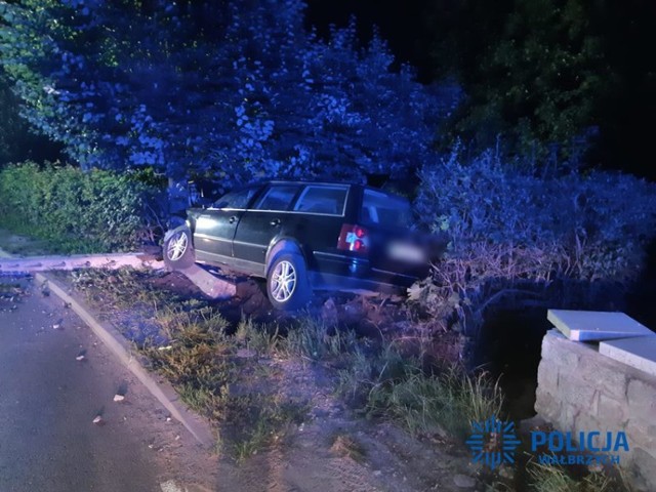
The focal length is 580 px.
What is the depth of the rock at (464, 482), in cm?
356.6
